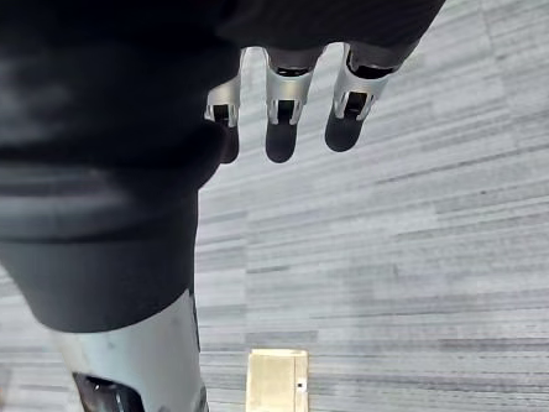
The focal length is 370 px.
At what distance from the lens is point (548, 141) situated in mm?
609

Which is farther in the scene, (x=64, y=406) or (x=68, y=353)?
(x=64, y=406)

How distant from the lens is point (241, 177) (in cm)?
84.6

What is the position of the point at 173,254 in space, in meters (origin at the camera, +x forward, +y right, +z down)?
(0.066, -0.018, 0.009)

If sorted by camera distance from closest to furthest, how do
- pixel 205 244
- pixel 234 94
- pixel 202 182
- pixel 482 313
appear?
pixel 202 182 < pixel 234 94 < pixel 482 313 < pixel 205 244

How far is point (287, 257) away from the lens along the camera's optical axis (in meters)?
0.72

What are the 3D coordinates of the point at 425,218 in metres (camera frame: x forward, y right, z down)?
(0.641, 0.244, 0.021)

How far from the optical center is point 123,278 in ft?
0.20

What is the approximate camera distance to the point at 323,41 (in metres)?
0.07

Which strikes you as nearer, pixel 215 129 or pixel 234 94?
pixel 215 129

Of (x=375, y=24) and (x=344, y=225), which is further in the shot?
(x=344, y=225)

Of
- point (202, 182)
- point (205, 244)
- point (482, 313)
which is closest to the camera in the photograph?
point (202, 182)

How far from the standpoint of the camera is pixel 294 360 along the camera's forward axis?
641mm

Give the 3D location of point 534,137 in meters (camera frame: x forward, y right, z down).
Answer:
(0.619, 0.389, -0.101)

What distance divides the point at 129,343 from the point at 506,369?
23.78 inches

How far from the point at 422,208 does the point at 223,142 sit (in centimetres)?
63.2

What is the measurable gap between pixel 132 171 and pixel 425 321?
0.61 metres

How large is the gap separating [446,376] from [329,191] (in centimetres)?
35.6

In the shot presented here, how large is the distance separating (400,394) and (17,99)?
635 mm

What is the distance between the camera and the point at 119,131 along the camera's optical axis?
0.05 meters

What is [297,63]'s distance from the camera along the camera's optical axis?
0.15m

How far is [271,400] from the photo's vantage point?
2.080ft

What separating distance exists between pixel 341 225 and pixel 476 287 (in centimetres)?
22.5
